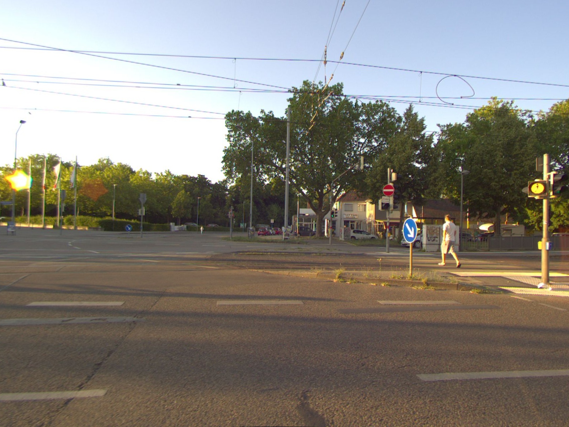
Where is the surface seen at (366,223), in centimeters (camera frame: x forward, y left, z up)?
(6450, -1499, -179)

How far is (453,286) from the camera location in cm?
806

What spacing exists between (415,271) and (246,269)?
441 cm

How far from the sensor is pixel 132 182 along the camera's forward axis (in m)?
72.1

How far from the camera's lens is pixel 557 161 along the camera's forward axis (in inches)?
1627

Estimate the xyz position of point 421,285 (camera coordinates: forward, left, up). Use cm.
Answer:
(802, -311, -158)

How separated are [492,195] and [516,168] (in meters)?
3.13

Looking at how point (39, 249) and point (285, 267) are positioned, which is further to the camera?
point (39, 249)

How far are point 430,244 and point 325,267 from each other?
41.4 feet

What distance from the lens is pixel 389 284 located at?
804 cm

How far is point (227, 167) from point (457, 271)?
3307 cm

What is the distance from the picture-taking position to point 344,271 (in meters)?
8.85

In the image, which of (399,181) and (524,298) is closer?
(524,298)

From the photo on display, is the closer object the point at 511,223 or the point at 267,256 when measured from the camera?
the point at 267,256

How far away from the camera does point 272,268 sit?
9.57 meters

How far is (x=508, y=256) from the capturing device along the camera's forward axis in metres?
16.3

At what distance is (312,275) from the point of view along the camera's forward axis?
885 cm

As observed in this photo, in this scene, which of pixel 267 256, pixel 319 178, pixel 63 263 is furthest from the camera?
pixel 319 178

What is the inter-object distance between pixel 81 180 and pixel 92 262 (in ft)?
197

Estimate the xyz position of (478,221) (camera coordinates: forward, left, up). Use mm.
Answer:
(56967, -31303, -1287)

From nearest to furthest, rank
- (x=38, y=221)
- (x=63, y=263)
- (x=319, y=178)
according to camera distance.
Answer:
(x=63, y=263), (x=319, y=178), (x=38, y=221)

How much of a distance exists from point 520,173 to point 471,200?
4.72m

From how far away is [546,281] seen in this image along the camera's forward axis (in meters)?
9.03
